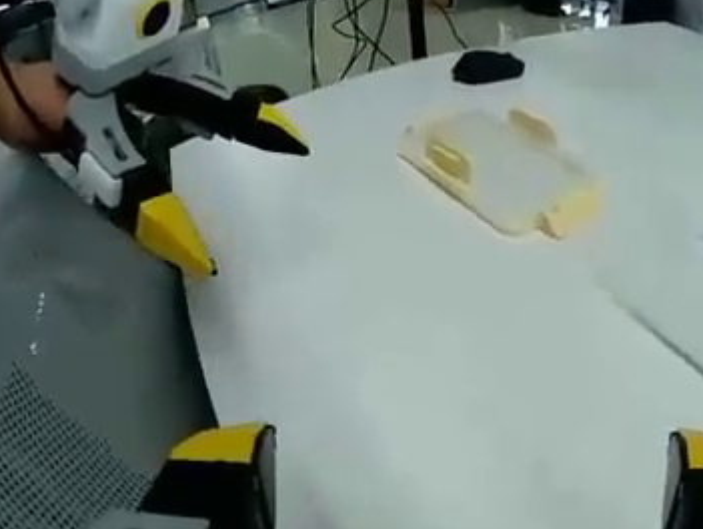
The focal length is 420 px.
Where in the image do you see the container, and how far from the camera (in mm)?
(501, 169), 334 mm

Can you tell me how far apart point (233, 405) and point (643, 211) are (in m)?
0.32

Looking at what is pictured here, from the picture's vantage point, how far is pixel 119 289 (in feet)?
1.00

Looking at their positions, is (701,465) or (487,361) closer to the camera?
(701,465)

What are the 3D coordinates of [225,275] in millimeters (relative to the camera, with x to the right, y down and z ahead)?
(-98, 10, 317)

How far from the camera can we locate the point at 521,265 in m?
0.26

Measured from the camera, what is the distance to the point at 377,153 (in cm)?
40.2

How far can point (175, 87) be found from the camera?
244mm

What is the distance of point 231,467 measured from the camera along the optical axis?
0.09 meters

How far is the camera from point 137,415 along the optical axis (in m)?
0.24

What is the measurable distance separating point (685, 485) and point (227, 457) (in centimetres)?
10.5

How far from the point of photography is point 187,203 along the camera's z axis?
0.41 meters

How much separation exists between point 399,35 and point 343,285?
3.41 m

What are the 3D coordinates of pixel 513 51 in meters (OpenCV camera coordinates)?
(0.250, -0.349, 0.586)

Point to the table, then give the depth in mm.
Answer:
(621, 397), 178 mm

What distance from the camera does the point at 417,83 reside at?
0.53 meters

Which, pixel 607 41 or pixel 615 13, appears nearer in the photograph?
pixel 607 41

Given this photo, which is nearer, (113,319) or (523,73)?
(113,319)

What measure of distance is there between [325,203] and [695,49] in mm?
804
